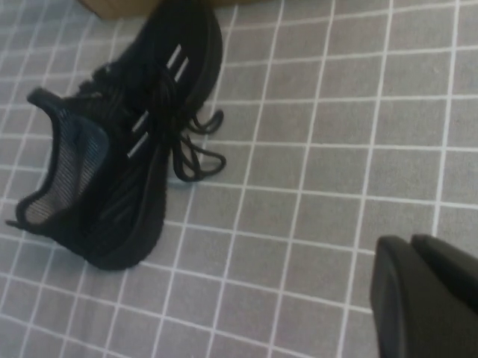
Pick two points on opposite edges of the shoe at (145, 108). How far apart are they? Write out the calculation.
Real size ≈ 24.4 cm
Opposite edges: (37, 234), (218, 24)
Size in pixels = √((218 - 37)² + (234 - 24)²) = 277 px
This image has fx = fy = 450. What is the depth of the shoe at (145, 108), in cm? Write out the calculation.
Depth = focal length × real size / size in pixels = 450 × 24.4 / 277 = 39.6 cm
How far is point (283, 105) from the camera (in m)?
0.378
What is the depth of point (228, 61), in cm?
42.0
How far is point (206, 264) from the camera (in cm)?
36.4
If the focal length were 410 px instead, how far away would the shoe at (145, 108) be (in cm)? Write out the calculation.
Depth = focal length × real size / size in pixels = 410 × 24.4 / 277 = 36.1 cm
